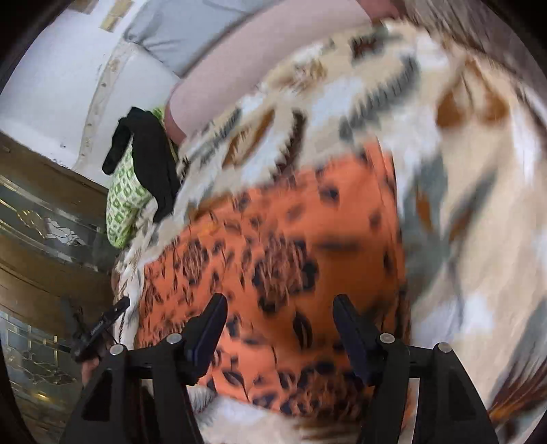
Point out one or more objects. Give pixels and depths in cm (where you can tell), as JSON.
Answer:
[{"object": "black garment", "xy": [150, 160], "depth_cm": 53.4}, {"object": "leaf-patterned blanket", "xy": [479, 204]}, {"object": "green-and-white pillow", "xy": [123, 204], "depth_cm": 59.9}, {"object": "pink bolster", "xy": [246, 68], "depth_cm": 39.4}]

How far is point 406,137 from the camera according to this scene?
173mm

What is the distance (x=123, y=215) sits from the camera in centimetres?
63.1

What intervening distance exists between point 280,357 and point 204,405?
173mm

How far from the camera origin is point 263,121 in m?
0.371

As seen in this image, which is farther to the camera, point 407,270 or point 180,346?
point 407,270

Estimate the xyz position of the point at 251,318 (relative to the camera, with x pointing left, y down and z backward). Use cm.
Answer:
(2.5, 7.5, -19.2)

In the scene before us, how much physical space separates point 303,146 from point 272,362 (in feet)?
0.891

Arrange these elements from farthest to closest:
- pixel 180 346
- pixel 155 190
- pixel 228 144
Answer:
pixel 155 190 > pixel 228 144 > pixel 180 346

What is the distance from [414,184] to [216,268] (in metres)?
0.243

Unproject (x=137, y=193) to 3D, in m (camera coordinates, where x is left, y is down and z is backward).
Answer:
(0.465, -0.158, -0.576)

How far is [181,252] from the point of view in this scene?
33.4cm

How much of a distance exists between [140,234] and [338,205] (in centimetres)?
72.6

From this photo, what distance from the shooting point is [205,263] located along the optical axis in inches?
10.96

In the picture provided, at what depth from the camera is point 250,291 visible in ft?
0.675

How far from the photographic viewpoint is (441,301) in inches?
4.34

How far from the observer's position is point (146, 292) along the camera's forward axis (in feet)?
1.251

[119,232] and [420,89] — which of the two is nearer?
[420,89]
